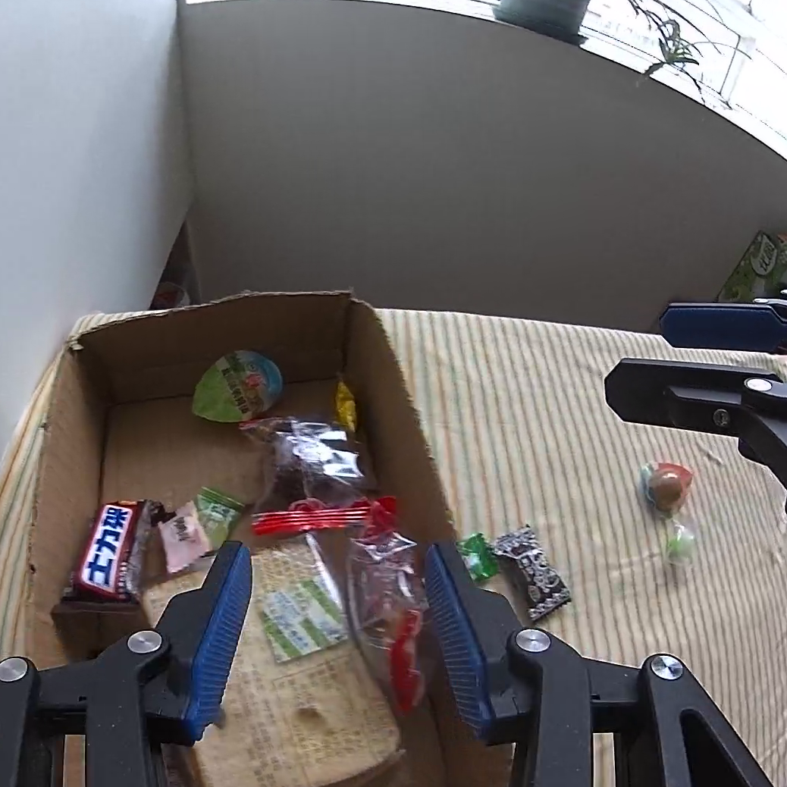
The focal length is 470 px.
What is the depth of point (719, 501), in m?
0.254
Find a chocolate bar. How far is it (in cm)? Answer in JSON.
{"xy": [109, 553], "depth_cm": 17.8}
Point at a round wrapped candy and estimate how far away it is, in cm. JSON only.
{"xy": [666, 485], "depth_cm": 24.4}
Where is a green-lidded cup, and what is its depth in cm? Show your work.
Location: (236, 383)
Endpoints: (196, 384), (282, 389)
Apparent span = √((282 − 196)² + (389 − 384)²) = 86 px
Actual span ≈ 4.8 cm
Distance = focal length × actual span ÷ apparent span = 470 × 4.8 ÷ 86 = 26.2 cm
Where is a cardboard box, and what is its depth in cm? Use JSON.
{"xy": [409, 412], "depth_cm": 20.2}
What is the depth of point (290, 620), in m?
0.171
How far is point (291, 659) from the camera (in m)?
0.162
